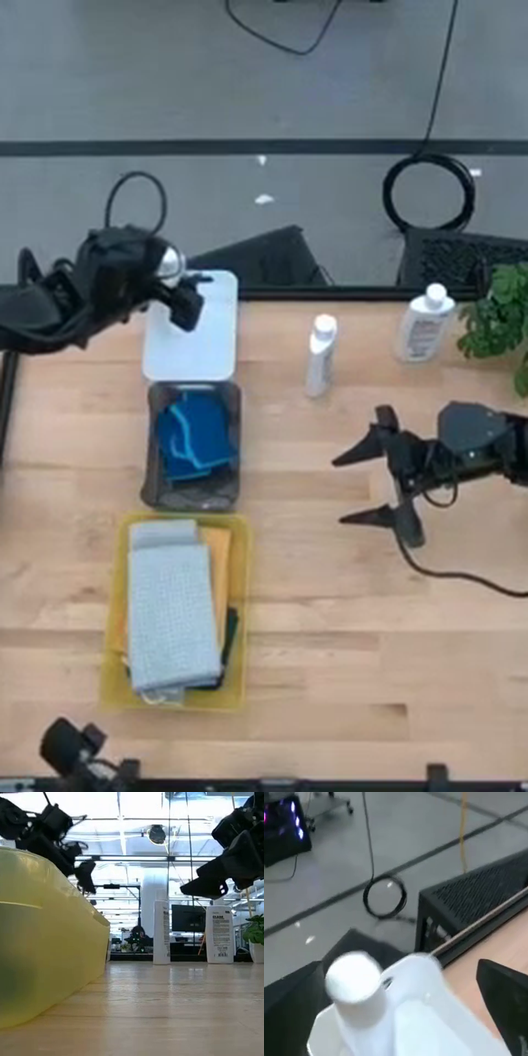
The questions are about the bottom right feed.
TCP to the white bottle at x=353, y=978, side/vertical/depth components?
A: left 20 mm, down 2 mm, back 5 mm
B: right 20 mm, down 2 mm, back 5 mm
A
